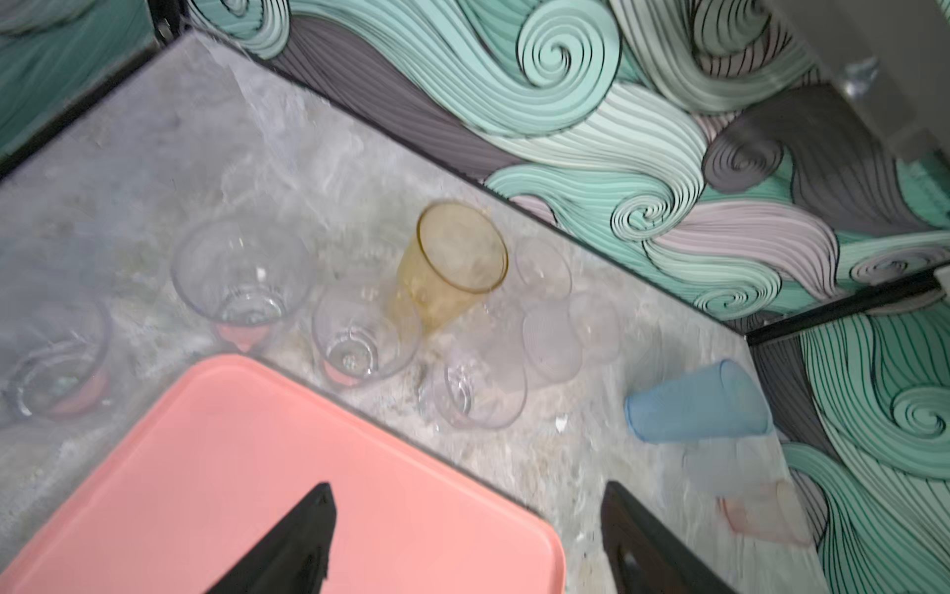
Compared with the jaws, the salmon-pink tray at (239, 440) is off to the left.
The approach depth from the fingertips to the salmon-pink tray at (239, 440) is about thirteen centimetres.
